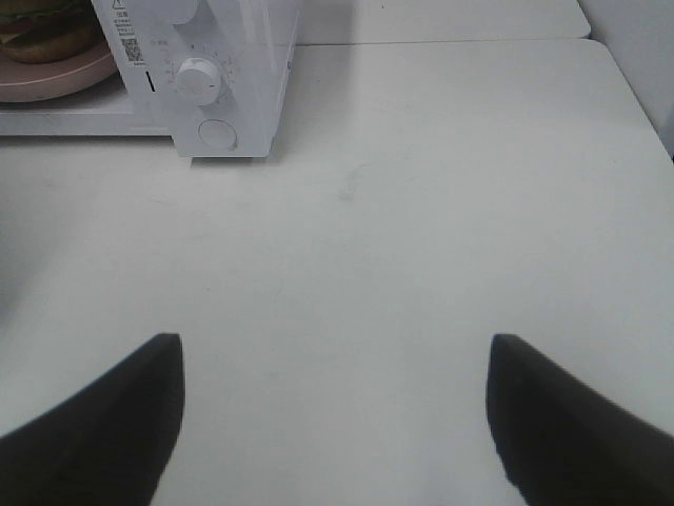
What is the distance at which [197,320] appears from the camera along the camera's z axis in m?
0.418

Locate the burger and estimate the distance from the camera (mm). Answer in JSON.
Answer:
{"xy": [42, 25], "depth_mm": 561}

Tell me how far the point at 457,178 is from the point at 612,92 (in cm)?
23.5

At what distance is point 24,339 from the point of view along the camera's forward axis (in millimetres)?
415

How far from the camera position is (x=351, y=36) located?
71.5 centimetres

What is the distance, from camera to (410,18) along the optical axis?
0.739 m

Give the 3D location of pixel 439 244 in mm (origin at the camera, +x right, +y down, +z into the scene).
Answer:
(89, 10, 460)

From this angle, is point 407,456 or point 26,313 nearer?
point 407,456

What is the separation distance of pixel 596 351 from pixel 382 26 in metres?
0.521

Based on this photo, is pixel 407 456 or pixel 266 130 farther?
pixel 266 130

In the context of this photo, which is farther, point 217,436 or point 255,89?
point 255,89

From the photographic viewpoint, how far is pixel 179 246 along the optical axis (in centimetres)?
47.4

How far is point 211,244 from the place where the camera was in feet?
1.554

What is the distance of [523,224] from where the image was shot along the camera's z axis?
0.470 m

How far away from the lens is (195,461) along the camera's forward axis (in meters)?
0.345

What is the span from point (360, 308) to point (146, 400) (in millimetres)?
327

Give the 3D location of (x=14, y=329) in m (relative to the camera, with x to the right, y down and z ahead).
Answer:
(-0.257, 0.077, 0.422)

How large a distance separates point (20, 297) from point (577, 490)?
0.470 m
